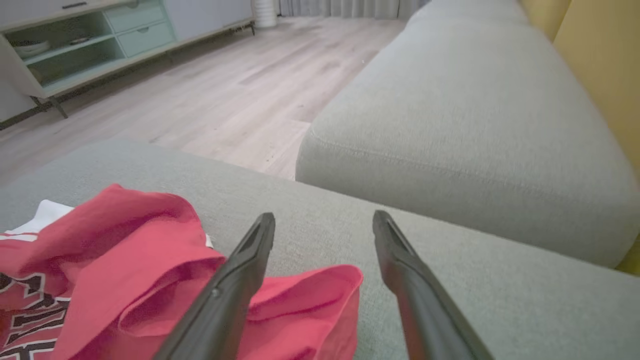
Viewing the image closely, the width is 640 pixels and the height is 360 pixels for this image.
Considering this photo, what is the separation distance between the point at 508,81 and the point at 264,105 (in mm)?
1131

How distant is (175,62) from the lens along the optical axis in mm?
2093

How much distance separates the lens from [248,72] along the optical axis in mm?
1752

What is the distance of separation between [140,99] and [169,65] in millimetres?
708

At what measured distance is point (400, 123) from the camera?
1.416 ft

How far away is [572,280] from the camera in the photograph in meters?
0.207

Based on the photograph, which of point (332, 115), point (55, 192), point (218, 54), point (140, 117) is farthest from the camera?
point (218, 54)

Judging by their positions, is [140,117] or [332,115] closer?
[332,115]

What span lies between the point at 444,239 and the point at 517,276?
0.065 meters

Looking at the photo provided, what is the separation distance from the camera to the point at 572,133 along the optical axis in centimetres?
38.8

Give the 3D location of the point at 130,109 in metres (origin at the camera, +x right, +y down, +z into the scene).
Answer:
(-1.141, -0.549, 1.447)

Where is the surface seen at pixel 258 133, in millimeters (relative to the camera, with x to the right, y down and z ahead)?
(-283, -306, 1127)

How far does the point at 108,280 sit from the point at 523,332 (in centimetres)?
29.7

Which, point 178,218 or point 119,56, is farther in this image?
point 119,56

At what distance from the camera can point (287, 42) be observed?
91.45 inches

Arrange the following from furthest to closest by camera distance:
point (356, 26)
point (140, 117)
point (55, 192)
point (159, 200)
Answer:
point (356, 26) → point (140, 117) → point (55, 192) → point (159, 200)

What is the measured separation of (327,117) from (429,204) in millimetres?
253

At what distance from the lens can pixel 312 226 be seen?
257mm

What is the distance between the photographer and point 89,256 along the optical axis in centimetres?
20.0

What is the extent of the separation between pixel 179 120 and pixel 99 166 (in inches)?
41.86

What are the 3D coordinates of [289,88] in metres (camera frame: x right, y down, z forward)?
(-0.192, -0.686, 1.500)

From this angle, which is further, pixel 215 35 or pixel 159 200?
pixel 215 35

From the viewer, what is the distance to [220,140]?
1.110 metres
